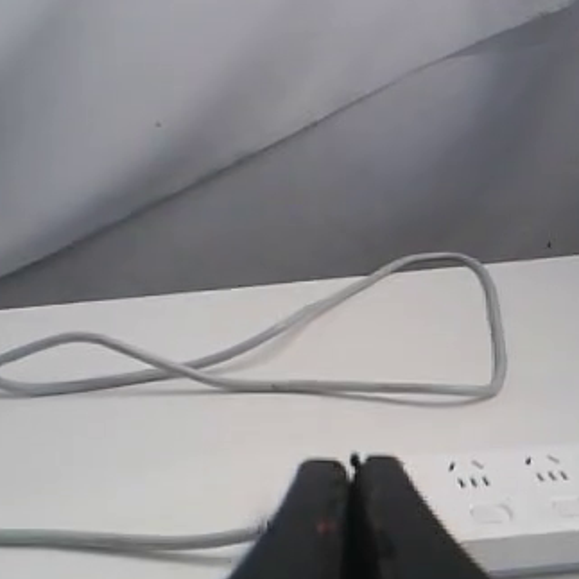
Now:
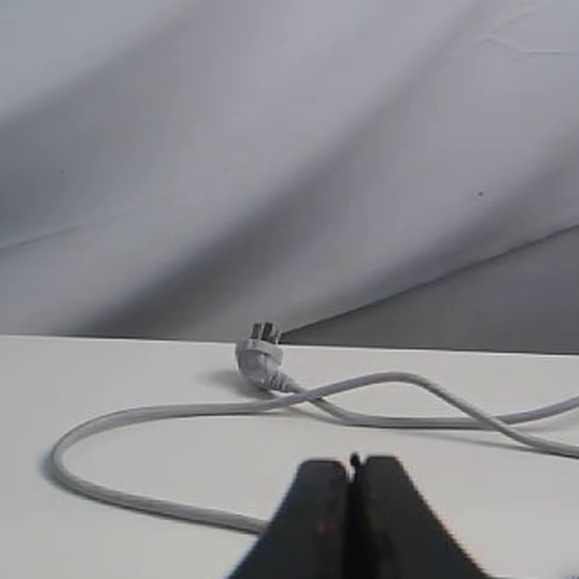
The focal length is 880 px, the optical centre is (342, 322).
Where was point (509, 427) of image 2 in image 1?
[199, 372]
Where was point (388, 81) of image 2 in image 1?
[32, 5]
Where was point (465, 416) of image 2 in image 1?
[150, 368]
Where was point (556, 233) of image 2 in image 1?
[242, 160]
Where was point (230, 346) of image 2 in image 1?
out of view
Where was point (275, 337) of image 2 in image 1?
out of view
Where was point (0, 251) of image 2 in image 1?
out of view
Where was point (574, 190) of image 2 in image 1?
[253, 115]
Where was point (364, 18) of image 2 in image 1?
out of view
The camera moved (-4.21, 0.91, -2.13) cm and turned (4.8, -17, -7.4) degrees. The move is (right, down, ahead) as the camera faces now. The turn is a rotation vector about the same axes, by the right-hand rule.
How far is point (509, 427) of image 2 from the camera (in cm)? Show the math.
Match in image 1: (199, 372)
Lens distortion: small
With the camera's turn undone = (199, 372) rotated by (-4.8, 17, 7.4) degrees = (451, 444)
Disparity in x = 451 - 509 = -58 px
Pixels from centre = 451 - 342 = 109 px
Depth = (focal length * move right - pixels from centre * move ahead) / disparity = (880 * (-4.21) - 109 * (-2.13)) / (-58) = (-3704.8 - (-232.17)) / (-58) = -3472.63 / (-58) = 59.9 cm
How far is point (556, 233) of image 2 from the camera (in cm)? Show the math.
Match in image 1: (242, 160)
Lens distortion: small
With the camera's turn undone = (242, 160) rotated by (-4.8, 17, 7.4) degrees = (522, 239)
Disparity in x = 522 - 556 = -34 px
Pixels from centre = 522 - 342 = 180 px
Depth = (focal length * move right - pixels from centre * move ahead) / disparity = (880 * (-4.21) - 180 * (-2.13)) / (-34) = (-3704.8 - (-383.4)) / (-34) = -3321.4 / (-34) = 97.7 cm
